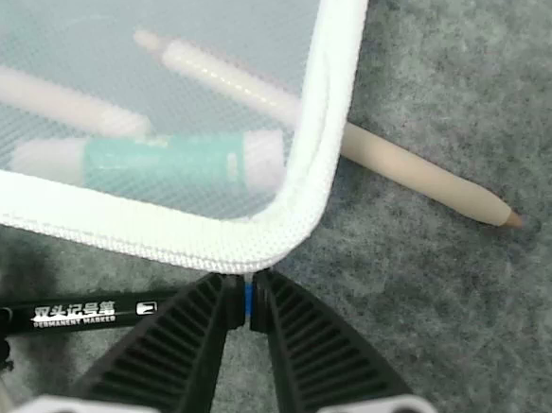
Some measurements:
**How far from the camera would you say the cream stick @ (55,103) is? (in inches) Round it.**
The depth is 6in.

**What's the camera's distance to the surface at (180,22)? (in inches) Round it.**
6in, roughly.

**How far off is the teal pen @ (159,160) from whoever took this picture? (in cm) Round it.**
Roughly 14cm from the viewpoint.

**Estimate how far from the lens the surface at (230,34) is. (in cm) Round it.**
I'd say 15cm.

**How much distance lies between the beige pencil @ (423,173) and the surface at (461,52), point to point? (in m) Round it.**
Looks like 0.05m.

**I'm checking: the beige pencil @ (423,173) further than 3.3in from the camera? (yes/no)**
Yes

